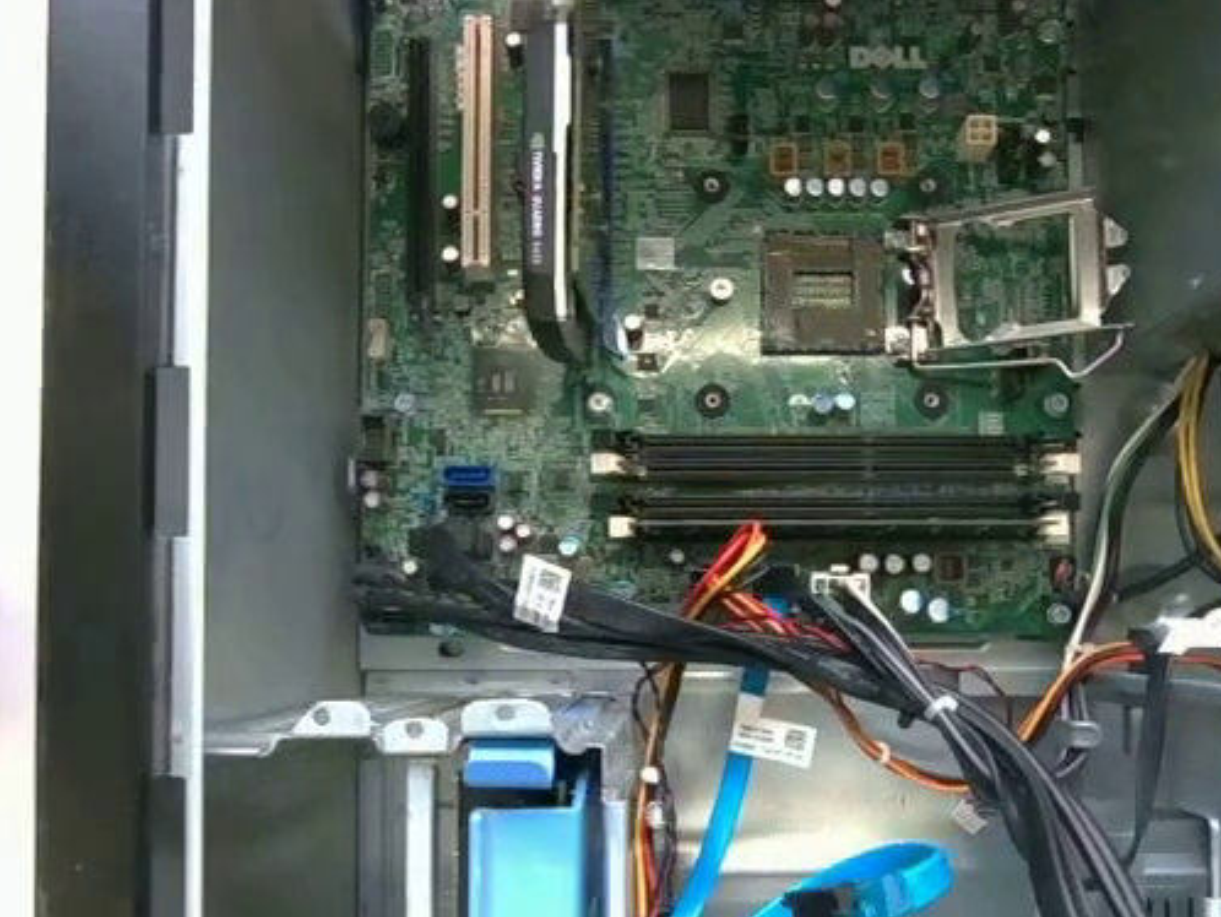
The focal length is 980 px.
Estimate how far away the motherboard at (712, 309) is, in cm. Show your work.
Actual size ≈ 24.3 cm
Edges: (366, 300), (1096, 321)
Apparent size = √((1096 − 366)² + (321 − 300)²) = 730 px
Distance = focal length × actual size / apparent size = 980 × 24.3 / 730 = 32.6 cm
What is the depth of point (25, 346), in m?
0.350
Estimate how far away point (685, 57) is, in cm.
33.7
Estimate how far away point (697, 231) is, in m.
0.335
